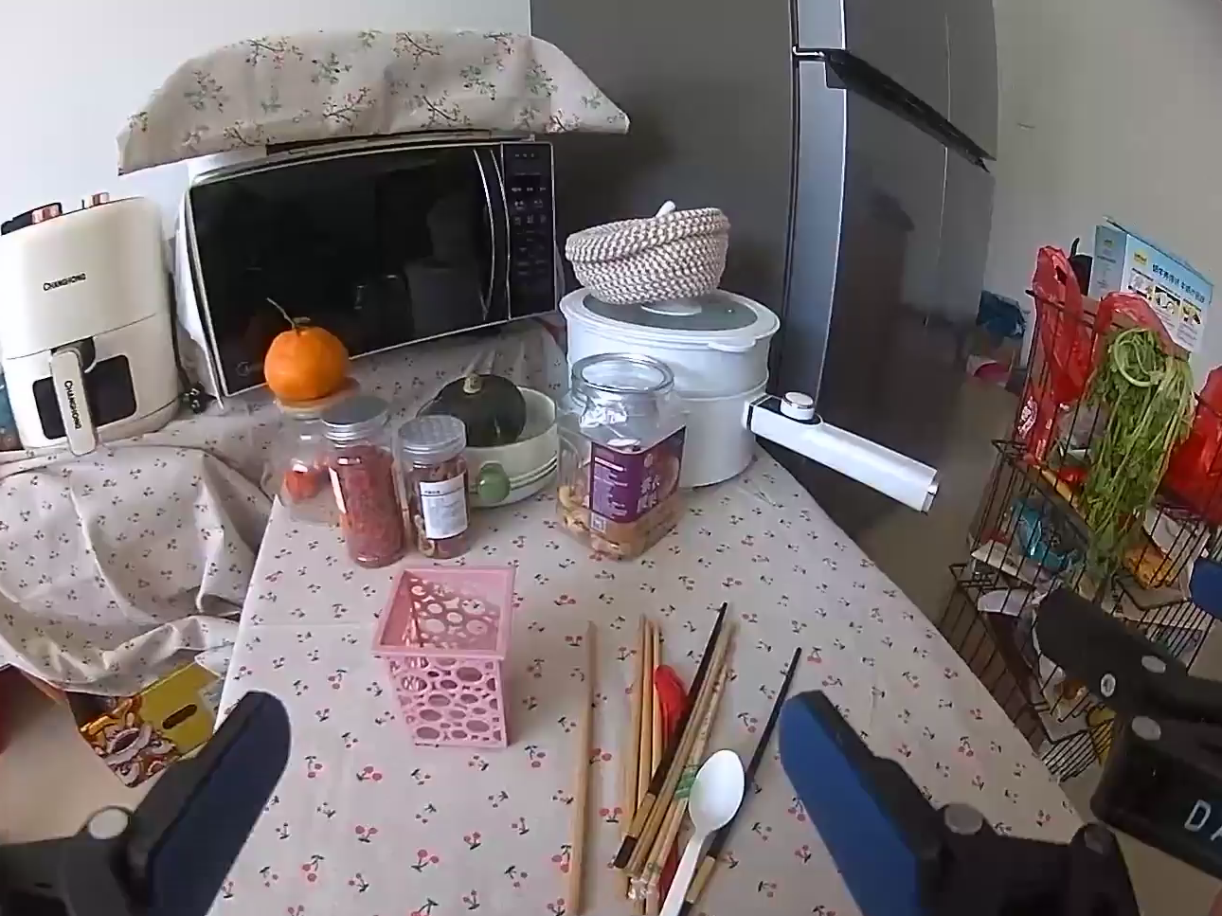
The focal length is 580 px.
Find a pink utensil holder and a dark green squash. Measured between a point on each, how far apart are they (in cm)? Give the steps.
Pink utensil holder: pixel (446, 655), depth ≈ 31.2 cm
Dark green squash: pixel (484, 407), depth ≈ 56.8 cm
Offset in the image plane ≈ 19.1 cm
Depth offset = 56.8 - 31.2 = 25.6 cm
Distance = sqrt(offset in the image plane^2 + depth offset^2) = sqrt(19.1^2 + 25.6^2) = 31.9 cm
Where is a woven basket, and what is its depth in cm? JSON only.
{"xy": [648, 256], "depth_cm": 51.0}
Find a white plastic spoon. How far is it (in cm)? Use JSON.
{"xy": [715, 795], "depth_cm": 31.6}
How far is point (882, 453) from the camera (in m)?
0.471
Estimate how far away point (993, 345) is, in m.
1.808
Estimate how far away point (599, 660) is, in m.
0.432
